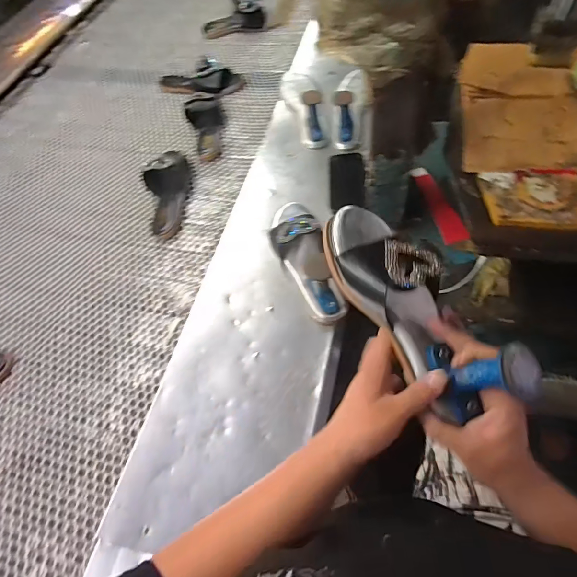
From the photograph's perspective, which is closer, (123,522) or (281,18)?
(123,522)

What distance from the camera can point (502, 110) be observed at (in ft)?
1.923

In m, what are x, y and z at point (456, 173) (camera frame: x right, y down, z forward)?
(0.257, -0.177, 0.563)

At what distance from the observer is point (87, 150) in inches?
38.69

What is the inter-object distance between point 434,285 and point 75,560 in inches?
22.82

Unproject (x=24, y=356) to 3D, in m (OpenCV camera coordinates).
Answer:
(-0.466, 0.118, 0.716)

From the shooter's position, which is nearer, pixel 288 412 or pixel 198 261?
pixel 288 412

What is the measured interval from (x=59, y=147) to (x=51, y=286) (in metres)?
0.439

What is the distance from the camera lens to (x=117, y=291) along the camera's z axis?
74.9cm

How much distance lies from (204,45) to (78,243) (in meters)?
0.706

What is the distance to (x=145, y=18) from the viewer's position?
124.9 cm

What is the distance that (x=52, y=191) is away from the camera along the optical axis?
94.4 centimetres

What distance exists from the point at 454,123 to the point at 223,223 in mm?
460

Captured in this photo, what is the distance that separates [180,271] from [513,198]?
0.573m

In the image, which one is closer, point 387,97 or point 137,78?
point 387,97

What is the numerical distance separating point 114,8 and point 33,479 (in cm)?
145.2

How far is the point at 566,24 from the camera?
475 mm

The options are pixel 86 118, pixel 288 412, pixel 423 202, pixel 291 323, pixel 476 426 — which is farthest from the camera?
pixel 86 118

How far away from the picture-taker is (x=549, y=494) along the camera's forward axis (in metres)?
0.327

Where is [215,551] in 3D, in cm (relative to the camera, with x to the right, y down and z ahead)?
(-6.1, 22.3, 34.2)

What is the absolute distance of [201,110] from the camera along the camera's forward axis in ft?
2.993

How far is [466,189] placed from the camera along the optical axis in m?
0.542

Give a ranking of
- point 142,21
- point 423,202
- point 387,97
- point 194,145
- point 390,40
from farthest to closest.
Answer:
point 142,21
point 194,145
point 423,202
point 387,97
point 390,40
